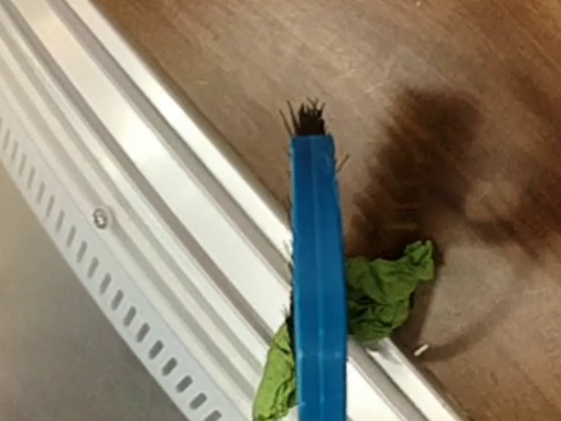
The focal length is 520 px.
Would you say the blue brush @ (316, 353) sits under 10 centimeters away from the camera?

yep

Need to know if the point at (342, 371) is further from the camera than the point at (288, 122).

nope

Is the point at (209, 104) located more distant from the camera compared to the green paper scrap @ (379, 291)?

yep

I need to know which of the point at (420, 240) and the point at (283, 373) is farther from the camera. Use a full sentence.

Out of the point at (420, 240) and the point at (283, 373), the one further from the camera is the point at (283, 373).

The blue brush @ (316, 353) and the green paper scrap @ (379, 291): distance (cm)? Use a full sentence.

Measured point to point, the blue brush @ (316, 353) and the green paper scrap @ (379, 291) are 8.5 centimeters apart.

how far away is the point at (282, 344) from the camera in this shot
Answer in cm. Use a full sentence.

From where the picture was taken, the point at (282, 344) is about 18.5 centimeters away.

